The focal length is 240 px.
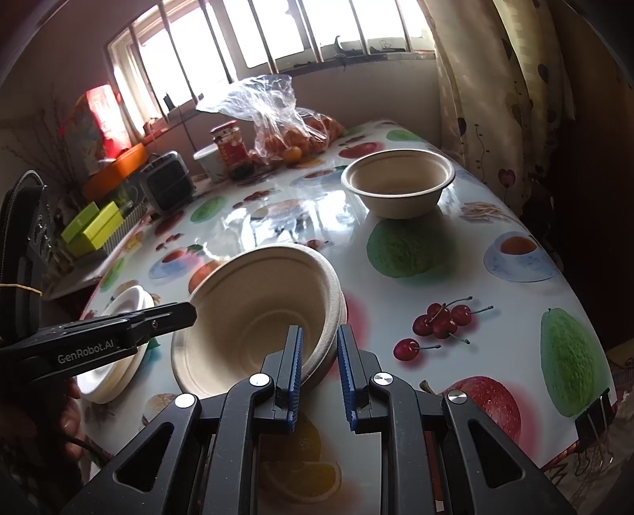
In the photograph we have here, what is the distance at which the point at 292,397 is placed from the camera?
72 mm

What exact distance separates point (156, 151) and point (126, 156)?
13.6cm

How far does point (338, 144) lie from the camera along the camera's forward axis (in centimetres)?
51.9

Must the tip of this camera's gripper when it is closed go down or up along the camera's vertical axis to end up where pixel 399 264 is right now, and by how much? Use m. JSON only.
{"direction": "up", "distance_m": 0.041}

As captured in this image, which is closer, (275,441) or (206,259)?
(275,441)

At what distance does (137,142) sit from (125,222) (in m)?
0.376

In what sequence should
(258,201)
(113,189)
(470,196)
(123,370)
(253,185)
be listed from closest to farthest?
(123,370) < (470,196) < (258,201) < (253,185) < (113,189)

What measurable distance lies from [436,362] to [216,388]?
15.1 cm

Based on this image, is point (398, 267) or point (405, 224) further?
point (405, 224)

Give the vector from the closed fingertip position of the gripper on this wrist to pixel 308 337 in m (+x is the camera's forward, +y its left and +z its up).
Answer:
(0.039, 0.007, -0.012)

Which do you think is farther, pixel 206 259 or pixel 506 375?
pixel 206 259

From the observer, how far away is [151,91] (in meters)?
0.534

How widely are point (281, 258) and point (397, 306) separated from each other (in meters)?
0.099

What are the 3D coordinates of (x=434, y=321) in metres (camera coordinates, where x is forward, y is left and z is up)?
(0.168, -0.089, -0.040)

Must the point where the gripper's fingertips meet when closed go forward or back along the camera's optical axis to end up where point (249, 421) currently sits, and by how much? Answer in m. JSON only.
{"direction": "back", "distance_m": 0.073}

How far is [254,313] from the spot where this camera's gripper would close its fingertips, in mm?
83

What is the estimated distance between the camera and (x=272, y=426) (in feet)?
0.206

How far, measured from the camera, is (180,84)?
0.552 metres

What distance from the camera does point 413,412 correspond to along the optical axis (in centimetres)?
5.8

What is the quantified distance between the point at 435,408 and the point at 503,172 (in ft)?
1.780

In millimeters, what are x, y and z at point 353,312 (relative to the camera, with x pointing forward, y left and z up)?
(196, -30, -35)

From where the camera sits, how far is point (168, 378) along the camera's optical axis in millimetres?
189

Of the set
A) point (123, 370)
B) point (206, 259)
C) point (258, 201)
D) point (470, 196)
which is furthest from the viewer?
point (258, 201)

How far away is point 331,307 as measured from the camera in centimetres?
12.9

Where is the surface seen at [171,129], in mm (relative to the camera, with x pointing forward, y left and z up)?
(641, 508, 491)

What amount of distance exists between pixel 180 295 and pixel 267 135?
395 millimetres

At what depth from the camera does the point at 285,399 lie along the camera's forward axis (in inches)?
2.78
